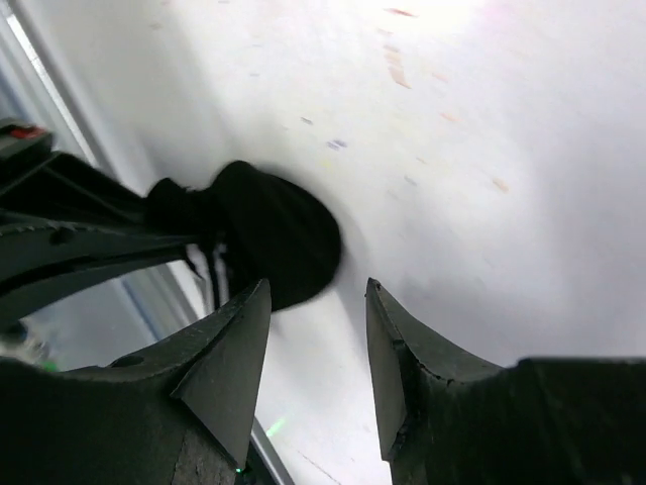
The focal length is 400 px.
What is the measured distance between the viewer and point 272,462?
1.124 ft

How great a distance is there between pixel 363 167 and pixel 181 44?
0.345 feet

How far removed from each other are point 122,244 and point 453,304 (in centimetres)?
14.8

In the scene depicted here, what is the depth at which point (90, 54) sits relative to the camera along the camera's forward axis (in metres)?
0.223

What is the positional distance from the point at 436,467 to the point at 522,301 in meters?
0.100

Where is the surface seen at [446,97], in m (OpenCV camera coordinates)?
(0.037, -0.046, 0.127)

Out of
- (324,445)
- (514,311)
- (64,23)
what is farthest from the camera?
(324,445)

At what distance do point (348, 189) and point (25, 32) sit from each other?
0.246 metres

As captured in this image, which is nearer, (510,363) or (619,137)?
(619,137)

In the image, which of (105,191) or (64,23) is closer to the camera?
(105,191)

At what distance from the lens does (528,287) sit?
14.1cm

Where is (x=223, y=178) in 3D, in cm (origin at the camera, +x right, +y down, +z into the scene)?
(-5.4, -3.1, 19.8)

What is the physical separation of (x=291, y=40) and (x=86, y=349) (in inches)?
20.85

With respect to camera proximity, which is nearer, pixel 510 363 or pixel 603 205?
pixel 603 205

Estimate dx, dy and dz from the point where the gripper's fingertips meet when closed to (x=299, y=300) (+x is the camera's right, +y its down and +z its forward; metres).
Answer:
(-0.011, 0.013, 0.056)

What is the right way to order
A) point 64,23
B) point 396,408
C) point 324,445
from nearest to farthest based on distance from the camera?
point 396,408, point 64,23, point 324,445

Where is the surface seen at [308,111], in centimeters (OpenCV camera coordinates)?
(-0.9, -5.2, 15.9)

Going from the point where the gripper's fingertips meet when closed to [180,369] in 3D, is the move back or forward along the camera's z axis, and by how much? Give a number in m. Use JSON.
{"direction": "back", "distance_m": 0.080}

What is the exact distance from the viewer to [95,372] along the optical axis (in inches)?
2.38

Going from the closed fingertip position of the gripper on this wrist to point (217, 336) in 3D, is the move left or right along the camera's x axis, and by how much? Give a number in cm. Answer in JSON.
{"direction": "left", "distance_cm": 2.1}

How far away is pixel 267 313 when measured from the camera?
14.7 centimetres

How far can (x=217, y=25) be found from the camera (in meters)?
0.165

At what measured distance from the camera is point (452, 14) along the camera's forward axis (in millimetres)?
115

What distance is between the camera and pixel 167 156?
0.227 metres

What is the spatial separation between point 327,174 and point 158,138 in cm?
11.4

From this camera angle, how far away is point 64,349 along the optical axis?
1.953ft

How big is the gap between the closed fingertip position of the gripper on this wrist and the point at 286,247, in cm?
4.7
